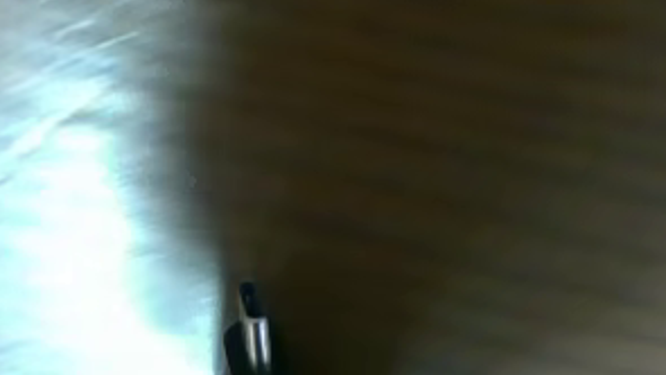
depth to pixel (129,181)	7.4 cm
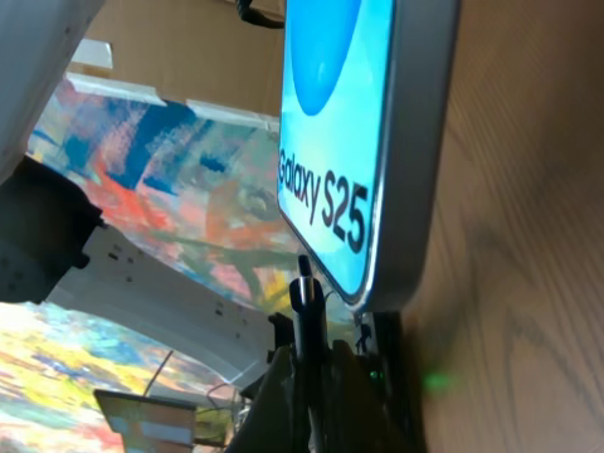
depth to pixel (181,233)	113.6 cm
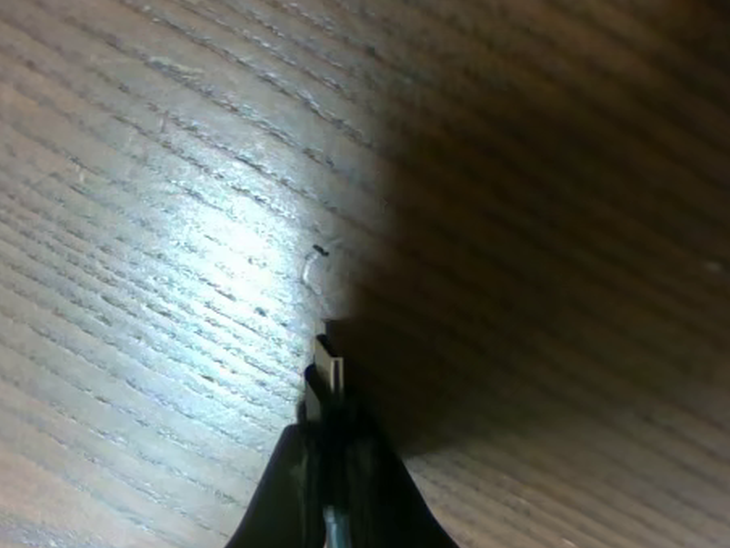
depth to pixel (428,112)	7.1 cm
